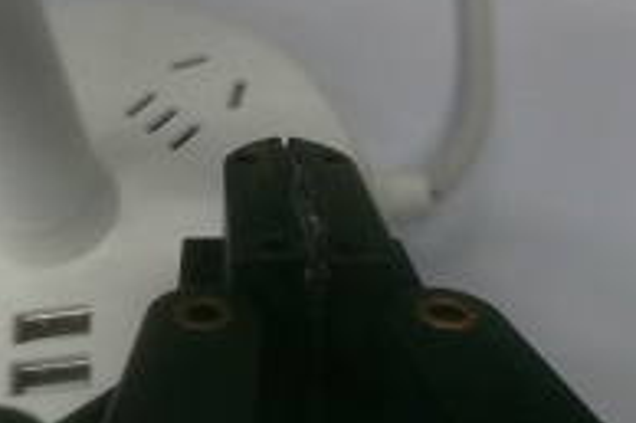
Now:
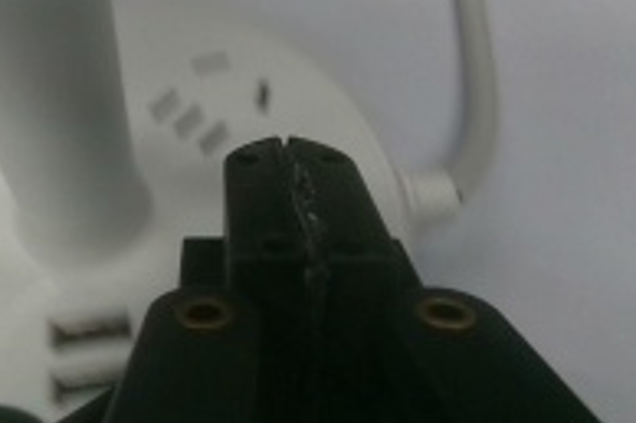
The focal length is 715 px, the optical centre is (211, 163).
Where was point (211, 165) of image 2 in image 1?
[190, 164]
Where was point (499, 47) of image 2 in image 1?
[502, 37]
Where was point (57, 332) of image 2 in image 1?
[23, 323]
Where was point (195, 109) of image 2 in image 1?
[169, 108]
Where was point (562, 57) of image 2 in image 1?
[567, 45]
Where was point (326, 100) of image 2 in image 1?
[301, 96]
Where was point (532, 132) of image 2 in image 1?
[530, 124]
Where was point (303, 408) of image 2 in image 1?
on the gripper
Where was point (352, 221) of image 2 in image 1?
on the gripper
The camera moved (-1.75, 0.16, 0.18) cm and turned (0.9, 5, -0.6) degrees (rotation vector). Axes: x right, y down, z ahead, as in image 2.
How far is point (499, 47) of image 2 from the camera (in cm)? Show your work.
Same point in image 1: (502, 37)
Lens distortion: small
Corrected for the turn = (502, 37) rotated by (-0.9, -5, 0.6) degrees = (432, 55)
Disparity in x = 432 - 499 = -67 px
Pixels from centre = 432 - 211 = 221 px
Depth = (focal length · move right - pixels from centre · move ahead) / disparity = (715 · (-1.75) - 221 · 0.18) / (-67) = (-1251.25 - 39.78) / (-67) = -1291.03 / (-67) = 19.3 cm
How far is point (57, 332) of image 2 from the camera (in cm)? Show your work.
Same point in image 1: (23, 323)
Lens distortion: small
Corrected for the turn = (23, 323) rotated by (-0.9, -5, 0.6) degrees = (-48, 337)
Disparity in x = -48 - 57 = -105 px
Pixels from centre = -48 - 211 = -259 px
Depth = (focal length · move right - pixels from centre · move ahead) / disparity = (715 · (-1.75) - (-259) · 0.18) / (-105) = (-1251.25 - (-46.62)) / (-105) = -1204.63 / (-105) = 11.5 cm
